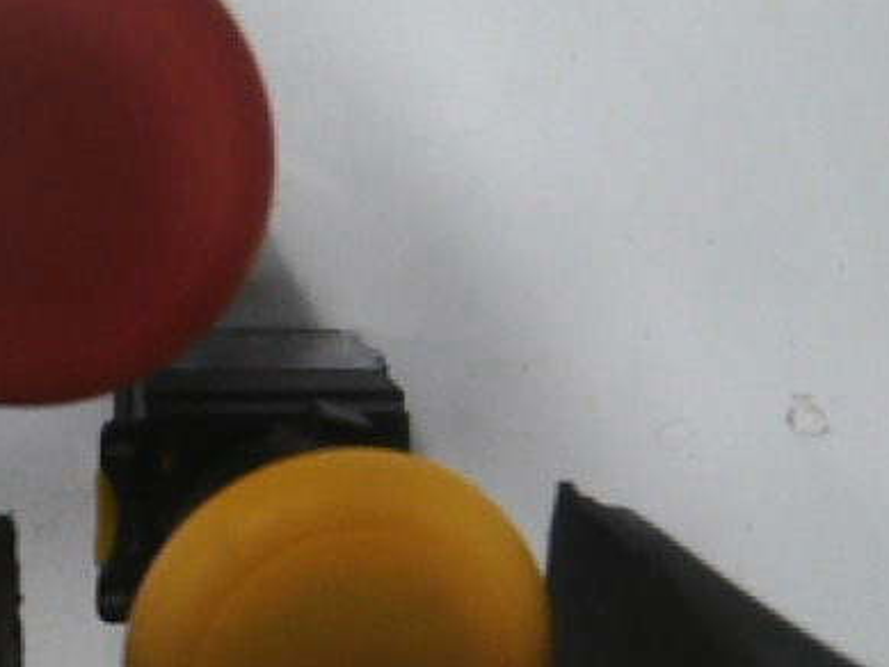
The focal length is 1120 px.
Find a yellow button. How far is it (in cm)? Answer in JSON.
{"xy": [339, 663], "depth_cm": 9.6}
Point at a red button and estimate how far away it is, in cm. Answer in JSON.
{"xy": [14, 119], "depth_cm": 8.2}
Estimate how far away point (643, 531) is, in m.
0.110
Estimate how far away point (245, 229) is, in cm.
8.7
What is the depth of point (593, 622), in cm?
11.0
